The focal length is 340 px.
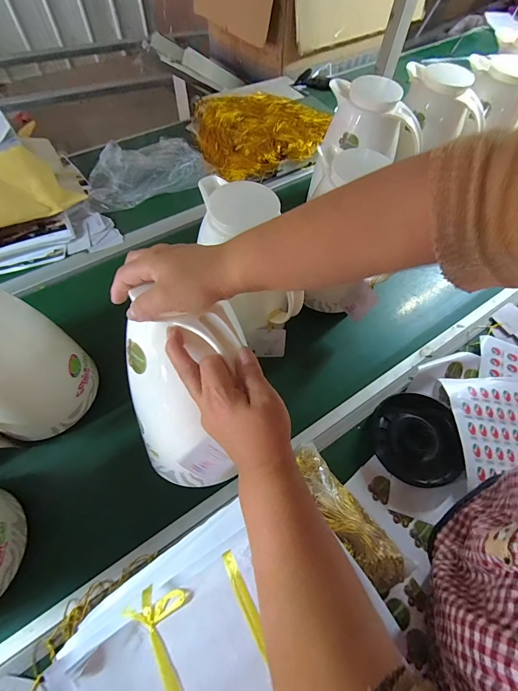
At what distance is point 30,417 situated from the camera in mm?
450

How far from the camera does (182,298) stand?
0.29m

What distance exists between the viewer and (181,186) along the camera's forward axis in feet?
2.61

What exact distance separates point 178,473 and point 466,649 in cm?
30.5

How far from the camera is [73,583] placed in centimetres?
42.8

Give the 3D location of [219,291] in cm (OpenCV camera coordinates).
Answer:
(-3.4, -4.7, 29.3)

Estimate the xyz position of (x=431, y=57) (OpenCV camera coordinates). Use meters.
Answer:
(0.672, -1.122, 1.313)

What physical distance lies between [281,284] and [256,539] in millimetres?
208

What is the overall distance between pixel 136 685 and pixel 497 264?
18.93 inches

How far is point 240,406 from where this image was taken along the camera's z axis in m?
0.28

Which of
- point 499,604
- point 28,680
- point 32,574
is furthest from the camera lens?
point 32,574

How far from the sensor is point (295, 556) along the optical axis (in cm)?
24.6

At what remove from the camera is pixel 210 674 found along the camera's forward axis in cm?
31.0

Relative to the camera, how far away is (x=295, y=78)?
1093 millimetres

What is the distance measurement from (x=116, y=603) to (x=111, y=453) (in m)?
0.20

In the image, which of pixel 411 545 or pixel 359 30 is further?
pixel 359 30

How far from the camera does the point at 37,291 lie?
65.2cm

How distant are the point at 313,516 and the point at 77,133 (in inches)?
103.37

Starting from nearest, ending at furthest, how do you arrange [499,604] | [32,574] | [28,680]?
[499,604]
[28,680]
[32,574]

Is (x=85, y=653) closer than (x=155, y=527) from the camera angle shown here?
Yes

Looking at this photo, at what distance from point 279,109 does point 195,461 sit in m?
0.90

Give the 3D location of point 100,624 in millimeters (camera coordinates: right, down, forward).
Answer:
(-163, 287, 347)

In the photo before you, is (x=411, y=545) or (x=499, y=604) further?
(x=411, y=545)
